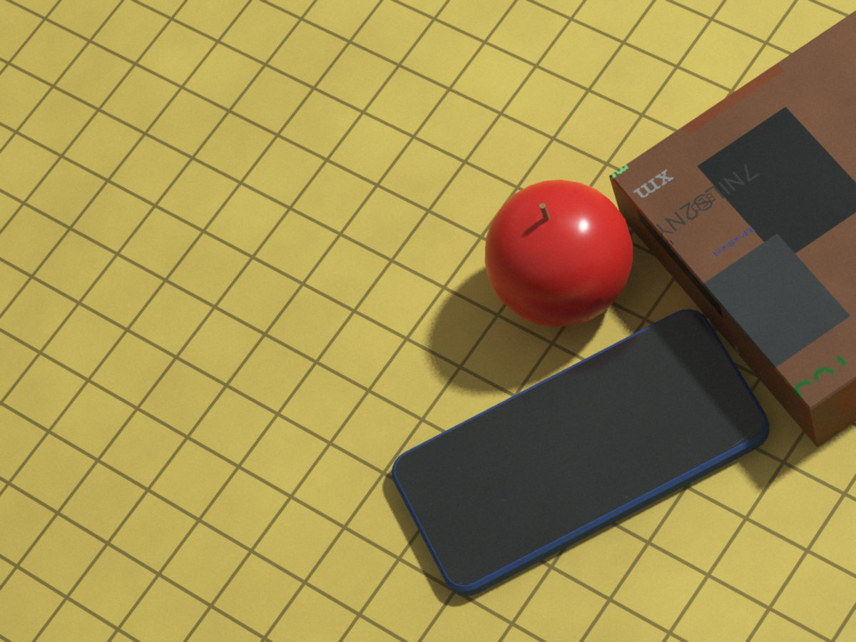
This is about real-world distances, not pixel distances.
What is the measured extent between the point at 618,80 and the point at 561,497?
0.685 feet

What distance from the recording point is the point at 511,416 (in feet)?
3.70

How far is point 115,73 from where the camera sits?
127.0 cm

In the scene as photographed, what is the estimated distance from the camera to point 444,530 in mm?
1110

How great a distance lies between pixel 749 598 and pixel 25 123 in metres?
0.42

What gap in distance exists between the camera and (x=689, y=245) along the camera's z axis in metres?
1.12

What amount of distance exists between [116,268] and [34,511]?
121 millimetres

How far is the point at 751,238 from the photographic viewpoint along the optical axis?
1115 mm

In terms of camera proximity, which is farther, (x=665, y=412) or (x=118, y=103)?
(x=118, y=103)

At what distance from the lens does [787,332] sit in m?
1.09

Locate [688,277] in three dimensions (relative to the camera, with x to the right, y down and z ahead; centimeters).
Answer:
(10.8, -1.8, 112.4)

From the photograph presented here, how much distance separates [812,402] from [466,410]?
153 mm

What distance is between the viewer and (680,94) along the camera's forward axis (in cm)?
119.8

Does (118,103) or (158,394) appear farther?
(118,103)

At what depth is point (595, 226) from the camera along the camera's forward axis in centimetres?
111.3

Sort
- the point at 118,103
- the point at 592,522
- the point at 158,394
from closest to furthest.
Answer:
the point at 592,522 → the point at 158,394 → the point at 118,103

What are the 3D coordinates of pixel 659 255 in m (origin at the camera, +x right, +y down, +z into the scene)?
(0.098, -0.028, 1.150)

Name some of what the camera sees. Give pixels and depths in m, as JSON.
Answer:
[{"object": "phone", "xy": [578, 451], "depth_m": 1.114}]
